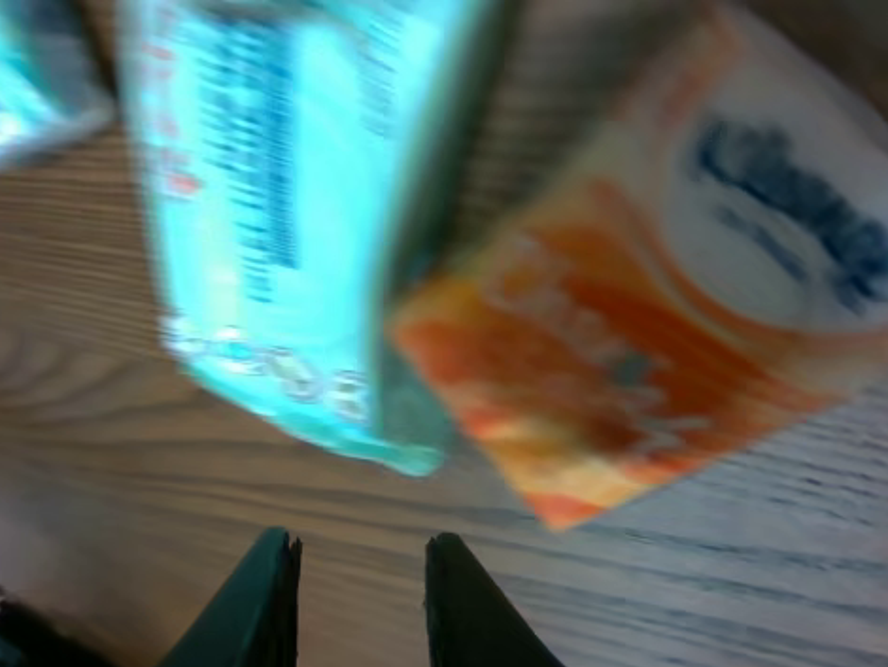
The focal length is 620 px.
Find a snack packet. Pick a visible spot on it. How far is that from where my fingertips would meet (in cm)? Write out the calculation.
Where the fingertips would meet: at (377, 563), depth ≈ 9.5 cm
Snack packet: at (737, 261), depth ≈ 8.0 cm
Ahead = object depth − fingertip depth = 8.0 − 9.5 = -1.5 cm
Right of the fingertips ≈ 4.7 cm
Down from the fingertips ≈ -4.5 cm
Distance = √(ahead² + right² + down²) = √((-1.5)² + 4.7² + (-4.5)²) = 6.7 cm
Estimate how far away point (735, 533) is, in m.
0.126
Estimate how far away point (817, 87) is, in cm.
7.5
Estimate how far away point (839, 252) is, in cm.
7.5
